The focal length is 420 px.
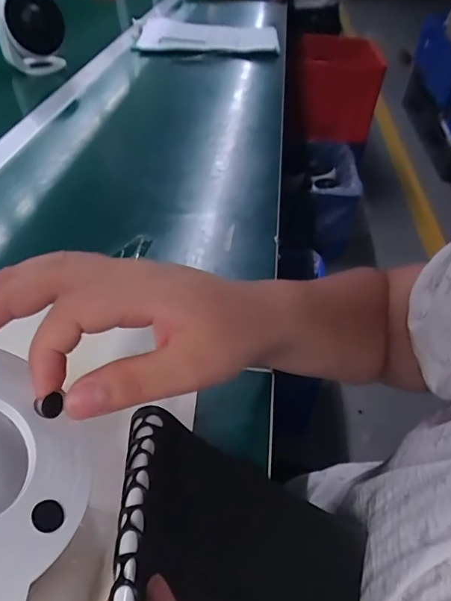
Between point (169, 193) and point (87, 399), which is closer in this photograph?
point (87, 399)

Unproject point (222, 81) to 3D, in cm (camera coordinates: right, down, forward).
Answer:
(-0.6, -38.8, 75.5)

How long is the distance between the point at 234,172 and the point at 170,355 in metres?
0.415

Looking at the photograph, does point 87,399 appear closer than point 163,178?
Yes

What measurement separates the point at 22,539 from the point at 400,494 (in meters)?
0.199

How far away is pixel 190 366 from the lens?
175 mm

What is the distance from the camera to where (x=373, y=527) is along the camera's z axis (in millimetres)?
250

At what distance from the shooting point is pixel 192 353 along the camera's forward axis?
0.176 m

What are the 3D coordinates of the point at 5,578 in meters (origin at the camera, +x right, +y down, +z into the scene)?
(-0.066, 0.083, 0.123)

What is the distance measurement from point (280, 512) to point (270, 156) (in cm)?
43.8

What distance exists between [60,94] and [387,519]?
863 millimetres

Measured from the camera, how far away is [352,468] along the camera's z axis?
43.8cm

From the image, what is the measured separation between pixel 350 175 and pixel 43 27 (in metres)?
1.095

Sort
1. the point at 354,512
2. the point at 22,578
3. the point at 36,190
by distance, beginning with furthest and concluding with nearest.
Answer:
the point at 36,190
the point at 354,512
the point at 22,578

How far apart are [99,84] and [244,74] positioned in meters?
0.281

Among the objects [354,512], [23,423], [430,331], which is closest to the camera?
[23,423]

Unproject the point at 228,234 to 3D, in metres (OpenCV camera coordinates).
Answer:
(0.004, -0.068, 0.438)

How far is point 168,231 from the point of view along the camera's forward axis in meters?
0.438

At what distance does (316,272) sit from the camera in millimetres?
1157

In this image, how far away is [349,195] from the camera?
1408 millimetres

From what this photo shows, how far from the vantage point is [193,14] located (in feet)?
4.906

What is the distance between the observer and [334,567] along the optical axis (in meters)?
0.248

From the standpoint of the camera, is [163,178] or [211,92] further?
[211,92]
